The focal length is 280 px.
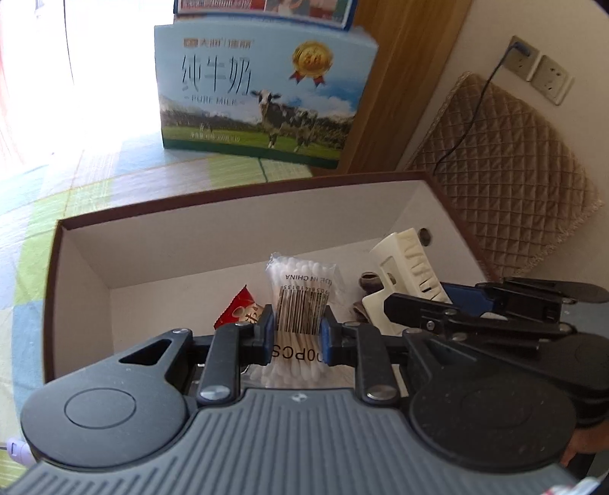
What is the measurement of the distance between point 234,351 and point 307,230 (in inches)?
8.30

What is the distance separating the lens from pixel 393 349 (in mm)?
89

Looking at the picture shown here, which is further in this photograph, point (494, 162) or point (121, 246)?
point (494, 162)

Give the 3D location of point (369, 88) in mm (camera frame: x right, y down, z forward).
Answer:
(158, -344, 557)

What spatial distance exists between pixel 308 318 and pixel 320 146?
30.7 cm

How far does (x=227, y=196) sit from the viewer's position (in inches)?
8.27

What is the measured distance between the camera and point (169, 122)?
14.02 inches

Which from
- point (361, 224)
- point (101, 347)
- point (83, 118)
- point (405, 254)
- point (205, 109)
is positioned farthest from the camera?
point (83, 118)

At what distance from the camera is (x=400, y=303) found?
0.530 feet

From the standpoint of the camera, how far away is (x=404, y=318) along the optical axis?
159 mm

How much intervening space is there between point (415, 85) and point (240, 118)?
500 millimetres

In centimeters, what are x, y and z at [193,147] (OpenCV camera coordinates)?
(-15.9, -14.4, 39.2)

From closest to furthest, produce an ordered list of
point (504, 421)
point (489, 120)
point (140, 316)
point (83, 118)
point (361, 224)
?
point (504, 421), point (140, 316), point (361, 224), point (83, 118), point (489, 120)

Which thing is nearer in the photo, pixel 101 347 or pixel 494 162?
pixel 101 347

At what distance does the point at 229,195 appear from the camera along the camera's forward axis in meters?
0.21

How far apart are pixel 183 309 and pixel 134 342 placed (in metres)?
0.06

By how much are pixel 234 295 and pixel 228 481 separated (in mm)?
252

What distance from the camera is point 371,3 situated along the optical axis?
373mm

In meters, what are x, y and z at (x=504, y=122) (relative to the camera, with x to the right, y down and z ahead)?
(0.441, -0.256, 0.448)

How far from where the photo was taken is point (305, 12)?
26.2 cm

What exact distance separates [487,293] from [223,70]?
0.36 metres

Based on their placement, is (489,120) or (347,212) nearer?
(347,212)

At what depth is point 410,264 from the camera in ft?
0.55
